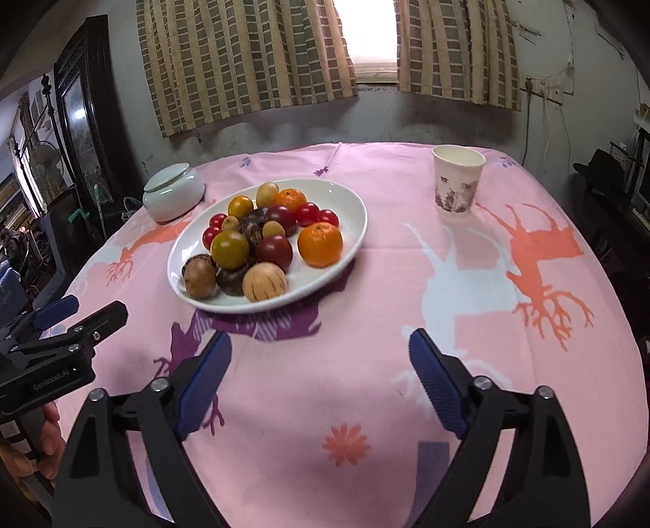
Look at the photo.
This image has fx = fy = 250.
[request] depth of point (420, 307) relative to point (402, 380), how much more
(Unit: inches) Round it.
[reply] 2 inches
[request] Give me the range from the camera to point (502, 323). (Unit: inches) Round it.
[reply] 7 inches
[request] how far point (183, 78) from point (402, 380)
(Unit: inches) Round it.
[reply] 47 inches
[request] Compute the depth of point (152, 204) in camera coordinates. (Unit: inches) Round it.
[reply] 16 inches
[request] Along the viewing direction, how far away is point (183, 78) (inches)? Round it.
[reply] 28 inches
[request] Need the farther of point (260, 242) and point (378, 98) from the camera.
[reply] point (378, 98)
